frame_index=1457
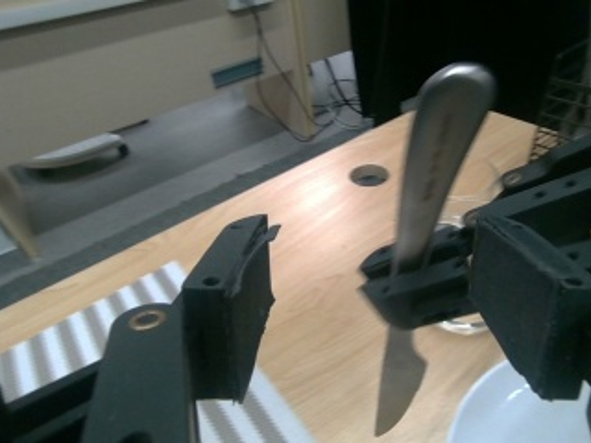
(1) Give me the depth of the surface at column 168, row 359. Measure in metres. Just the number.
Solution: 0.06
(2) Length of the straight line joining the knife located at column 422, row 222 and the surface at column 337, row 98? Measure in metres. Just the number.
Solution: 2.07
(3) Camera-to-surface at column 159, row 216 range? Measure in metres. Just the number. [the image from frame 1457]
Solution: 1.51
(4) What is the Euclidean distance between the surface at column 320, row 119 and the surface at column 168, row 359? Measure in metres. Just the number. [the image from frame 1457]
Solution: 1.96
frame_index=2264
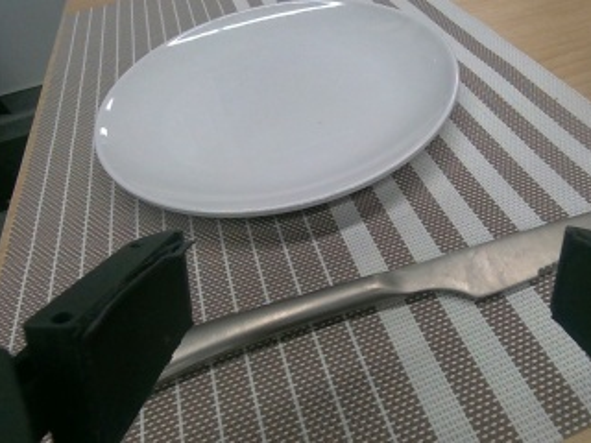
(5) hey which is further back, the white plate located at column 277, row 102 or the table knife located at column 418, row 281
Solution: white plate
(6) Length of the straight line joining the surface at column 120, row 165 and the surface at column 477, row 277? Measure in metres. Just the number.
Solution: 0.17
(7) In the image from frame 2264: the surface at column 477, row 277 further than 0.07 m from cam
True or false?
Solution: True
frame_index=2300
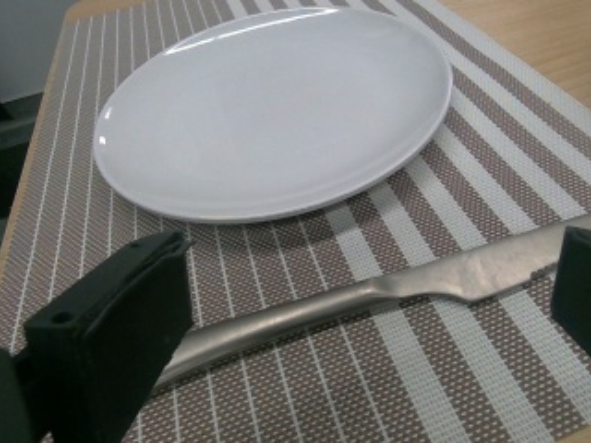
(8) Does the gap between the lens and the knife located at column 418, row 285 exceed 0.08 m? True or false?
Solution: True
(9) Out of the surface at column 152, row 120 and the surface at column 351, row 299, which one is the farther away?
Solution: surface at column 152, row 120
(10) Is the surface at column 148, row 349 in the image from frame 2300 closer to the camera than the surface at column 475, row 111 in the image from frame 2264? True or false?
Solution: True
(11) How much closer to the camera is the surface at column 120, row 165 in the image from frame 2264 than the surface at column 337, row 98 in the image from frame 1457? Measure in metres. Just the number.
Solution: 1.87
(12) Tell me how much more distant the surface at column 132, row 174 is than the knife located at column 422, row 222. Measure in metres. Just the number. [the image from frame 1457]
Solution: 1.66
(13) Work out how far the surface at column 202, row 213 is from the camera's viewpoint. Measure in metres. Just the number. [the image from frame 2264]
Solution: 0.17
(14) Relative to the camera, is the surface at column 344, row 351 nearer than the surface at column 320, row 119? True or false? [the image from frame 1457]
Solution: True
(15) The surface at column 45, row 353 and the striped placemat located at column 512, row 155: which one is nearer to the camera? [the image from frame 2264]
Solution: surface at column 45, row 353
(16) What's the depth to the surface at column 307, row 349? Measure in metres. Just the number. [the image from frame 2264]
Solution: 0.14
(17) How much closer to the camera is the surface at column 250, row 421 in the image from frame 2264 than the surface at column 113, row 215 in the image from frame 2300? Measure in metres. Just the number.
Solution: 0.08
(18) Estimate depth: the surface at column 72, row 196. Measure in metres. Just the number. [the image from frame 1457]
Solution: 1.69
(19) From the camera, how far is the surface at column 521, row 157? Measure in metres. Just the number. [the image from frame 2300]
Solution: 0.18
